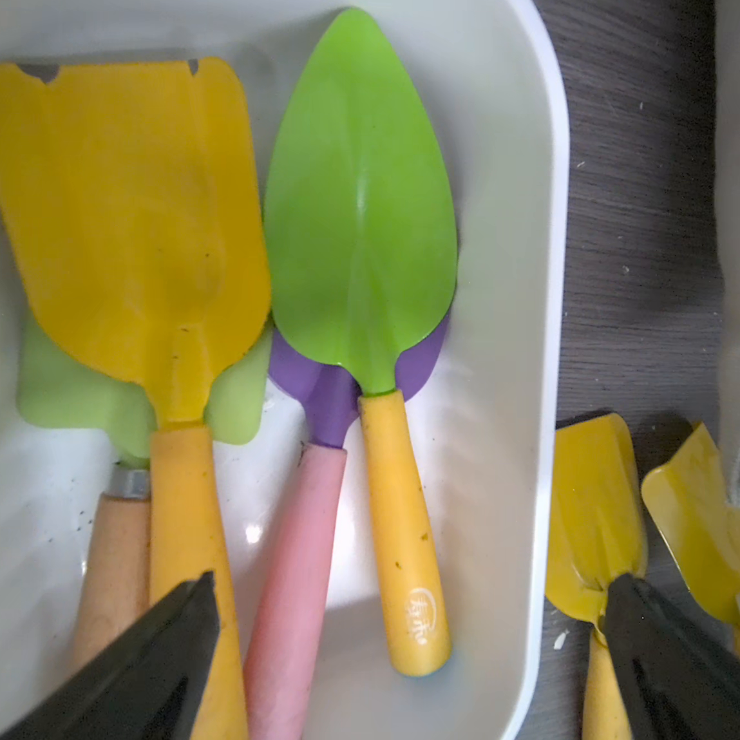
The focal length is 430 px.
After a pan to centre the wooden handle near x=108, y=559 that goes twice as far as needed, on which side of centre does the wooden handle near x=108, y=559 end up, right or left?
Right
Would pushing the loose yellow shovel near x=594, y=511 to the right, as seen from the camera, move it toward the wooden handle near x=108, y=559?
No
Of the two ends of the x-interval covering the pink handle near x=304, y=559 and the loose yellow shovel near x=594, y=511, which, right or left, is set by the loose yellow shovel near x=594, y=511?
Right
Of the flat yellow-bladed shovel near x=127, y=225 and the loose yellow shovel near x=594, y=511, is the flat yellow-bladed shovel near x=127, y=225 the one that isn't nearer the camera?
No
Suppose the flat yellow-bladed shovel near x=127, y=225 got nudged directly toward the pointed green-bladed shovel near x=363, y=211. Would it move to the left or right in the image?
Right
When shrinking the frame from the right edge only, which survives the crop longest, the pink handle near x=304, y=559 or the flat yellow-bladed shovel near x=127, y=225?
The flat yellow-bladed shovel
